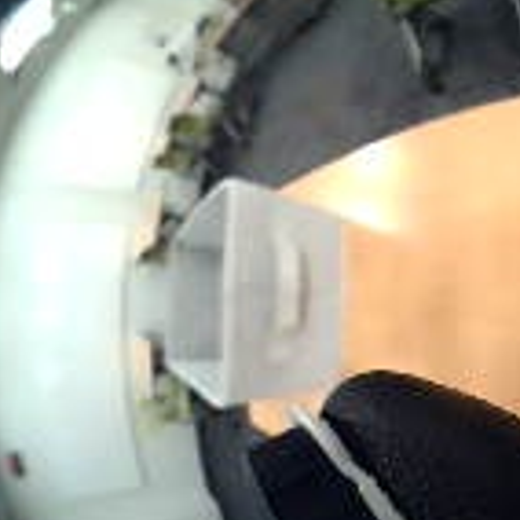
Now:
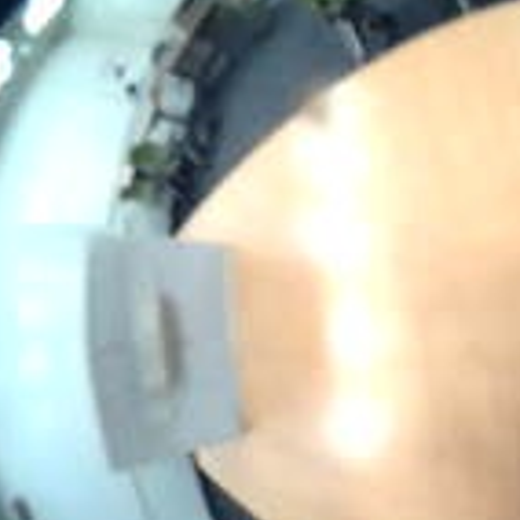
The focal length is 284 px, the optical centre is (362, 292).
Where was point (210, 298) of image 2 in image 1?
[332, 258]
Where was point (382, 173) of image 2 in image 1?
[509, 183]
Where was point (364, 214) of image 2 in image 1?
[493, 208]
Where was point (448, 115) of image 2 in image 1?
out of view
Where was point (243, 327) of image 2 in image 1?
[356, 286]
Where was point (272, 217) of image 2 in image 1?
[401, 199]
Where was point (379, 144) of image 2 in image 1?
[507, 162]
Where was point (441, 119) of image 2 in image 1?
out of view
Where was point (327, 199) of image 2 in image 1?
[460, 193]
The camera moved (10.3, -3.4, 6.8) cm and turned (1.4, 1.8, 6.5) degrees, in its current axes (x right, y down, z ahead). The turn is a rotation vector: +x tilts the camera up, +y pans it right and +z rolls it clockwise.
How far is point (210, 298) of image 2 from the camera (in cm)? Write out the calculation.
Same point in image 1: (332, 258)
Lens distortion: too large to triangulate
Depth by eye ≈ 26.4 cm
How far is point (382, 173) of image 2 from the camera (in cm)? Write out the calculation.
Same point in image 1: (509, 183)
Lens distortion: too large to triangulate
Depth by eye ≈ 17.2 cm
